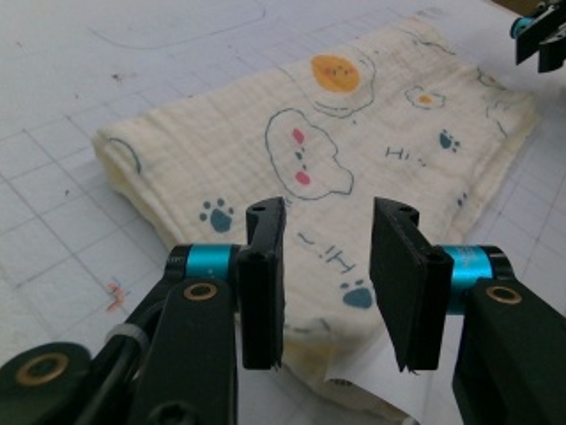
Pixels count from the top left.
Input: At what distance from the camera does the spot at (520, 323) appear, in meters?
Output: It's roughly 0.060 m from the lens.
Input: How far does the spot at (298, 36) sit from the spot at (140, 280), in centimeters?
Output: Estimated: 23.9 cm.
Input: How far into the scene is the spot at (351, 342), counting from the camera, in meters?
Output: The depth is 0.116 m.
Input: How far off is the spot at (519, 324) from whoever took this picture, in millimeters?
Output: Roughly 59 mm.
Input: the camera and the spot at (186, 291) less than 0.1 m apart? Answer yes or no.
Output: Yes.
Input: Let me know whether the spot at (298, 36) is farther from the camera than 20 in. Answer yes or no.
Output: No.
